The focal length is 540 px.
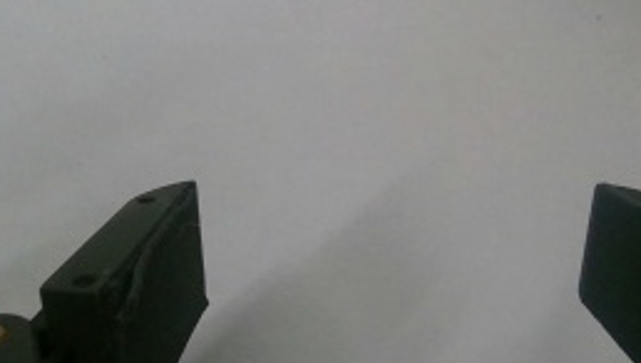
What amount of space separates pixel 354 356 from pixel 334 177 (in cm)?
5.2

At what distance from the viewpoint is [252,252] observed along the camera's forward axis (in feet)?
0.464

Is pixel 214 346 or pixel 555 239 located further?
pixel 555 239

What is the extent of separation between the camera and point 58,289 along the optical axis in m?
0.064

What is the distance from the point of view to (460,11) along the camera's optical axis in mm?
211

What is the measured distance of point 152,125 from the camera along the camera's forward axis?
0.156 metres

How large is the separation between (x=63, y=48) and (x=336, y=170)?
0.089 m

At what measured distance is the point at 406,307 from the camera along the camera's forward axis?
5.58 inches

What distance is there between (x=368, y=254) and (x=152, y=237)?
0.081 meters

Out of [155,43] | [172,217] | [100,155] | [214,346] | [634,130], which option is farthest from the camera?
[634,130]

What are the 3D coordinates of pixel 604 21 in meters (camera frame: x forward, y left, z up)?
(0.227, -0.121, 0.068)

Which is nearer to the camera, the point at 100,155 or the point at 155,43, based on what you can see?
the point at 100,155

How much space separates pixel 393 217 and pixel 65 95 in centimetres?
9.9

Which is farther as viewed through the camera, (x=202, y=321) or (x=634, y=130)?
(x=634, y=130)

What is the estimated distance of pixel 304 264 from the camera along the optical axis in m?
0.142

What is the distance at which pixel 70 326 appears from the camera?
0.065 meters

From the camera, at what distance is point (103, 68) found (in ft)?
0.534

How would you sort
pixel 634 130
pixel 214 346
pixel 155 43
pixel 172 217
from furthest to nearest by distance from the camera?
1. pixel 634 130
2. pixel 155 43
3. pixel 214 346
4. pixel 172 217

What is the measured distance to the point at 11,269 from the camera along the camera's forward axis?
127mm

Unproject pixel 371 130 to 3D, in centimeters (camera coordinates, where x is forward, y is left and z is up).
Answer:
(17.1, -1.6, 1.6)

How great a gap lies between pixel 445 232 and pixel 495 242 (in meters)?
0.016

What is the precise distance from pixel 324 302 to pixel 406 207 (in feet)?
0.128

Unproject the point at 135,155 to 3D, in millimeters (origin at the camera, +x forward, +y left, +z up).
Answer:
(150, 50, 7)
